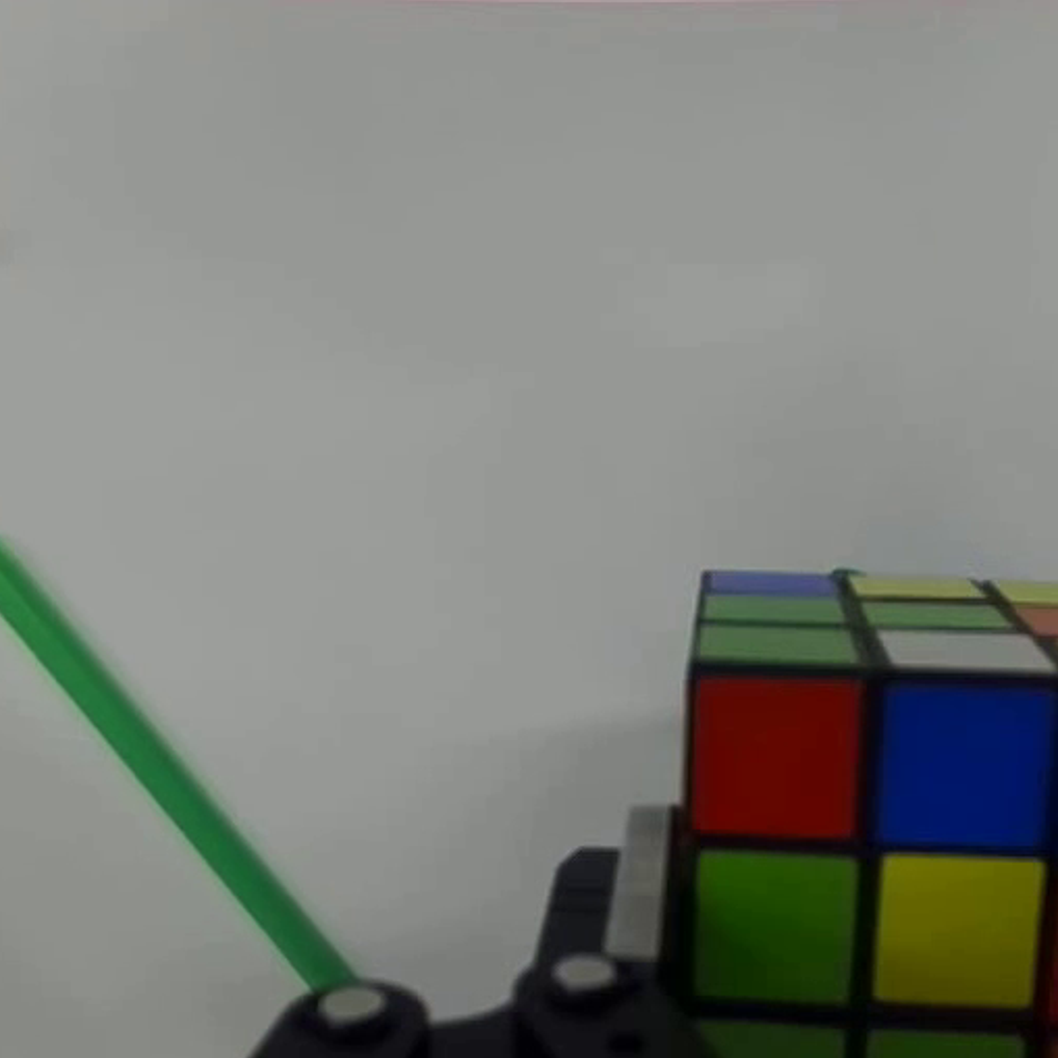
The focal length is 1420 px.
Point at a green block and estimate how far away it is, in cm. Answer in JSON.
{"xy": [768, 898], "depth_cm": 15.0}
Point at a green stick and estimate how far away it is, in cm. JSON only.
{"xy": [11, 587], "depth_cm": 27.9}
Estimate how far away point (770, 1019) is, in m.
0.153
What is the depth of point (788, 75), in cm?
22.0
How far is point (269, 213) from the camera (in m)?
0.244
